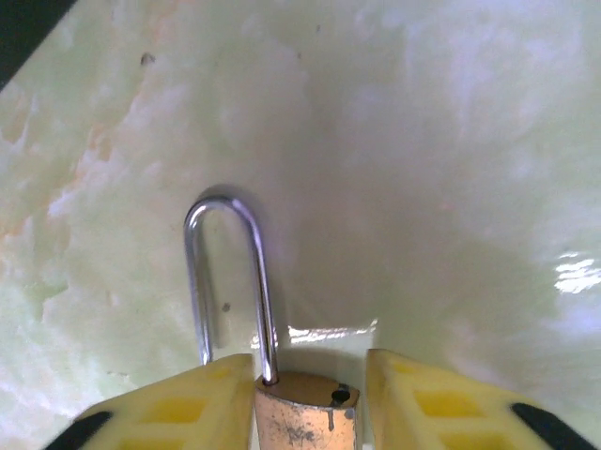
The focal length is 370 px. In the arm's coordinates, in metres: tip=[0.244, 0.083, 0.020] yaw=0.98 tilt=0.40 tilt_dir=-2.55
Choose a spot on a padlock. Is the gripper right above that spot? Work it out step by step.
Padlock: pixel (301, 417)
Going straight down, the gripper lands at: (323, 346)
Error right in the image ≈ 0.000 m
Error up in the image ≈ -0.012 m
Image right, in the arm's axes = (cos(yaw), sin(yaw)) = (cos(0.98), sin(0.98)) = (0.557, 0.830)
Image up, in the arm's axes = (-sin(yaw), cos(yaw)) = (-0.830, 0.557)
Move = error right · image right + error up · image up = 0.000 · (0.557, 0.830) + (-0.012) · (-0.830, 0.557) = (0.010, -0.007) m
New position = tip + move = (0.244, 0.083) + (0.010, -0.007) = (0.254, 0.076) m
Length of the move = √(0.010² + (-0.007)²) = 0.012 m
Lined up (within 0.02 m)? 0.012 < 0.02, so yes
